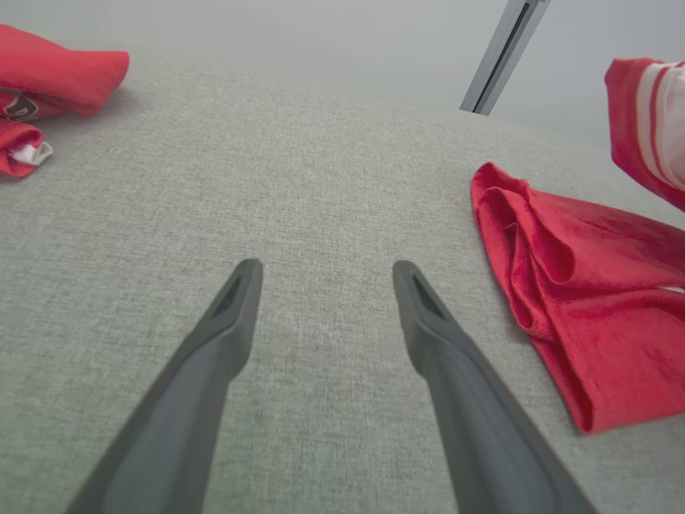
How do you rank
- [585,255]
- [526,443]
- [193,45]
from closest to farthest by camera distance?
[526,443], [585,255], [193,45]

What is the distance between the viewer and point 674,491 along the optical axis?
0.449 ft

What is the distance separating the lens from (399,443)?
128 millimetres

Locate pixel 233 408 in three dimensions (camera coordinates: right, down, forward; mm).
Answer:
(-38, 53, 123)

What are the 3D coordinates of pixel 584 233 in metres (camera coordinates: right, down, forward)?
(0.134, -0.013, 0.192)

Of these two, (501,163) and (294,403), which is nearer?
(294,403)

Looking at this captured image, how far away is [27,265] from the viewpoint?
0.141 meters

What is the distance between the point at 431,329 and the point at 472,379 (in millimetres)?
14

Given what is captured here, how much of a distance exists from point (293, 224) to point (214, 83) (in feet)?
0.636

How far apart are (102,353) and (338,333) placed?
89mm

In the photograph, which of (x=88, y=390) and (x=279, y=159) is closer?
(x=88, y=390)

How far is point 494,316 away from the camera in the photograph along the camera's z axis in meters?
0.174

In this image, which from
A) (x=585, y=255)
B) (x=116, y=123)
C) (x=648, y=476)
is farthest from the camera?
(x=116, y=123)

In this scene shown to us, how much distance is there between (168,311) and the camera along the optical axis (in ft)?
0.460

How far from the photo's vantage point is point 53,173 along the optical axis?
0.586 feet

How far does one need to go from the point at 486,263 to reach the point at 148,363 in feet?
0.560

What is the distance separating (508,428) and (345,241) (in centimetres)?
13.5

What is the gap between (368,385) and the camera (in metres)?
0.138

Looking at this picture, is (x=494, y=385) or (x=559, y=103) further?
(x=559, y=103)

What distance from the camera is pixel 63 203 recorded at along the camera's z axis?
0.544 ft

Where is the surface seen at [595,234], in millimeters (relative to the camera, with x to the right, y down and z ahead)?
(142, -13, 194)

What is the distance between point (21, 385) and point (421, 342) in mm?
132

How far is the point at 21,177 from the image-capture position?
172 mm
